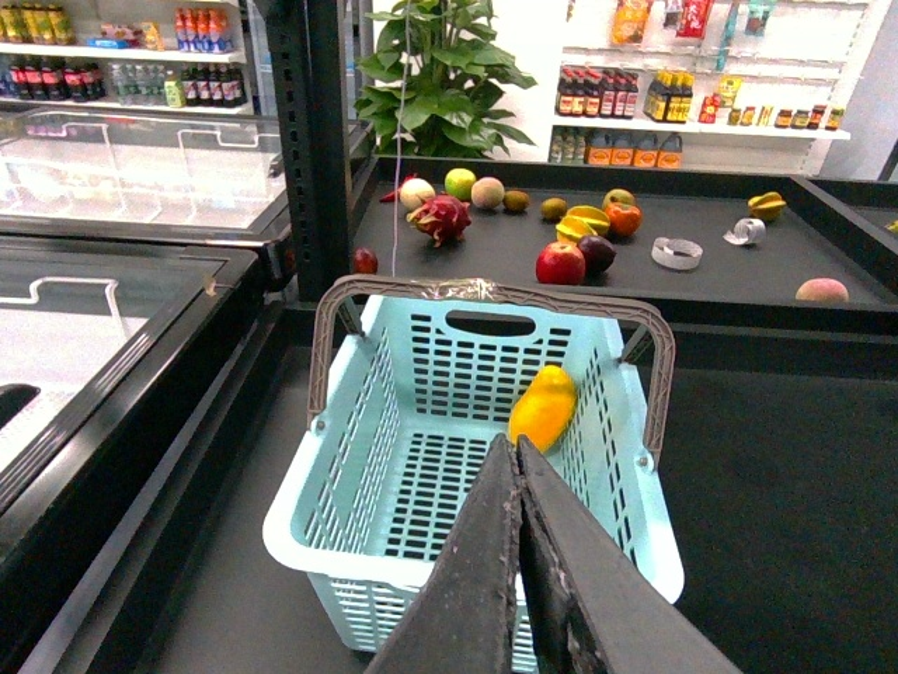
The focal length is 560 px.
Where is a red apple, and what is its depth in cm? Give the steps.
Pixel: (559, 263)
Edges: (536, 263), (585, 263)
Size in the image = 585 − 536 = 49 px
Real size ≈ 9.5 cm
Depth = focal length × real size ÷ size in the image = 560 × 9.5 ÷ 49 = 108.6 cm
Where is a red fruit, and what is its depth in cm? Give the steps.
Pixel: (444, 218)
Edges: (426, 201), (462, 235)
Size in the image = √((462 − 426)² + (235 − 201)²) = 50 px
Real size ≈ 10.9 cm
Depth = focal length × real size ÷ size in the image = 560 × 10.9 ÷ 50 = 122.1 cm
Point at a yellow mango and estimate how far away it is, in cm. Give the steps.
Pixel: (543, 410)
Edges: (524, 396), (566, 424)
Size in the image = √((566 − 524)² + (424 − 396)²) = 50 px
Real size ≈ 6.1 cm
Depth = focal length × real size ÷ size in the image = 560 × 6.1 ÷ 50 = 68.3 cm
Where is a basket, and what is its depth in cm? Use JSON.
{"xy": [416, 393], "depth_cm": 75.3}
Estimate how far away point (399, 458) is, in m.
0.715
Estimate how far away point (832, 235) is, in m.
1.375
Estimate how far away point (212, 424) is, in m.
0.674
